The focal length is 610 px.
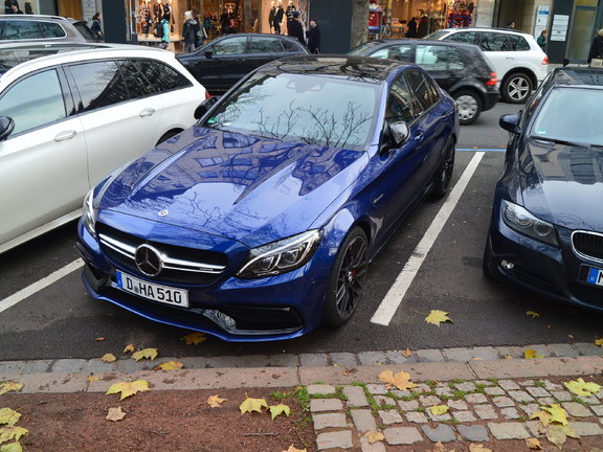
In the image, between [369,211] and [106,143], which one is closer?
[369,211]

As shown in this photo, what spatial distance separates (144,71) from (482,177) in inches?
177

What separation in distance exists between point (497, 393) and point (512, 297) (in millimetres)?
1558

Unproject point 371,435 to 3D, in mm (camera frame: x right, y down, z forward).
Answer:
(369, 1112, 3227)

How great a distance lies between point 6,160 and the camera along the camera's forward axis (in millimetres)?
4907

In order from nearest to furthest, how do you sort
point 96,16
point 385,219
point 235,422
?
point 235,422
point 385,219
point 96,16

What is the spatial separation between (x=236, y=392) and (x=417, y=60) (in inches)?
377

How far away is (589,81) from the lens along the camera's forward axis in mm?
6376

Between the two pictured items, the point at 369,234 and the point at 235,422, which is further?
the point at 369,234

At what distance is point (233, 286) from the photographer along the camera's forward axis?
12.4 ft

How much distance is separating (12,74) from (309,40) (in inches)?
616

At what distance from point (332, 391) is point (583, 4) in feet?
85.4

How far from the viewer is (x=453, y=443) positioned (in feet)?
10.6

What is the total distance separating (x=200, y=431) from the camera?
3.25 metres

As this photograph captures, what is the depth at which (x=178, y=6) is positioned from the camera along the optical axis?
23.4 m

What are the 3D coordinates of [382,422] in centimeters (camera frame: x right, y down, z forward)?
(45, 108, 336)

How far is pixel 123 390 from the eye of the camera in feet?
11.8

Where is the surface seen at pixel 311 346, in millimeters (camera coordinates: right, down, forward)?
(69, 842, 4246)

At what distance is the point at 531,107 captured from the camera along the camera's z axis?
22.1 feet

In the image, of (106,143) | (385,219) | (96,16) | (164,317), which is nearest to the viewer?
(164,317)

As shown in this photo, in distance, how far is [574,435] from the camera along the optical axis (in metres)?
3.30

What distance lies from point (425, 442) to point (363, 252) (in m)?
1.67

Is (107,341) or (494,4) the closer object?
(107,341)
